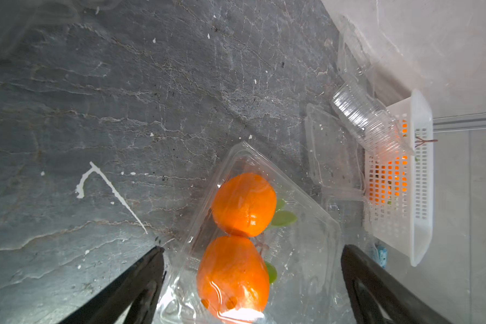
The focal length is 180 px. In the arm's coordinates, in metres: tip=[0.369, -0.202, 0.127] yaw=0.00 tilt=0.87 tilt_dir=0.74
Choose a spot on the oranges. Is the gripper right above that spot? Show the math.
Oranges: pixel (244, 204)
Going straight down, the gripper lands at: (180, 218)
Offset right in the picture ~ 0.031 m
Offset up in the picture ~ 0.017 m
Picture right, in the arm's axes = (cos(yaw), sin(yaw)) = (cos(0.00), sin(0.00)) = (1.000, 0.000)
Picture up, in the arm's axes = (-sin(yaw), cos(yaw)) = (0.000, 1.000)
Move = offset right * picture right + offset up * picture up = 0.031 * (1.000, 0.000) + 0.017 * (0.000, 1.000) = (0.031, 0.017) m
New position = tip + move = (0.369, -0.202) + (0.031, 0.017) = (0.400, -0.185) m
Distance to move = sqrt(0.031**2 + 0.017**2) = 0.035 m
Lined up (within 0.02 m)? 0.035 >= 0.02, so no
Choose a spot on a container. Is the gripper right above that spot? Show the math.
Container: pixel (305, 240)
Going straight down, the gripper lands at: (180, 218)
Offset right in the picture ~ 0.209 m
Offset up in the picture ~ -0.067 m
Picture right, in the arm's axes = (cos(yaw), sin(yaw)) = (cos(0.00), sin(0.00)) = (1.000, 0.000)
Picture up, in the arm's axes = (-sin(yaw), cos(yaw)) = (0.000, 1.000)
Move = offset right * picture right + offset up * picture up = 0.209 * (1.000, 0.000) + (-0.067) * (0.000, 1.000) = (0.209, -0.067) m
New position = tip + move = (0.369, -0.202) + (0.209, -0.067) = (0.578, -0.269) m
Distance to move = sqrt(0.209**2 + (-0.067)**2) = 0.219 m
Lined up (within 0.02 m)? 0.219 >= 0.02, so no
